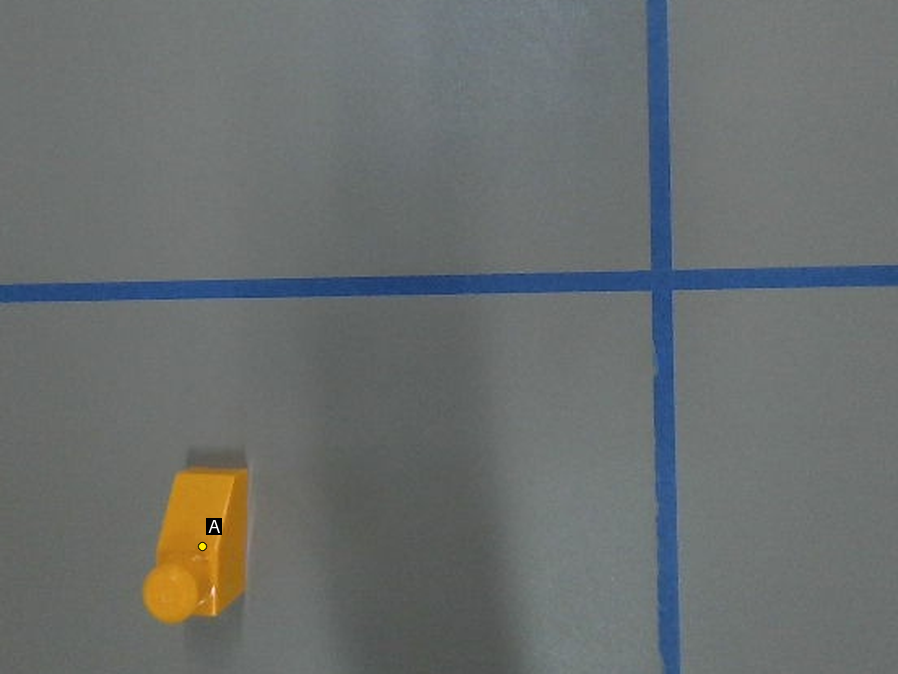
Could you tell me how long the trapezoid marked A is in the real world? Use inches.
2.8 inches

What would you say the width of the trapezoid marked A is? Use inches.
1.7 inches

